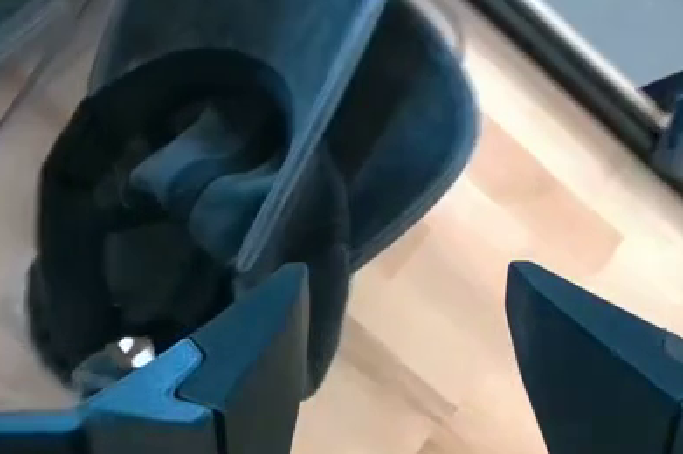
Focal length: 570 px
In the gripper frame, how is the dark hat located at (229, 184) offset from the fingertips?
Left: 7.2 cm; down: 2.7 cm; forward: 14.4 cm.
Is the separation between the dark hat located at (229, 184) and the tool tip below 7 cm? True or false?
False.
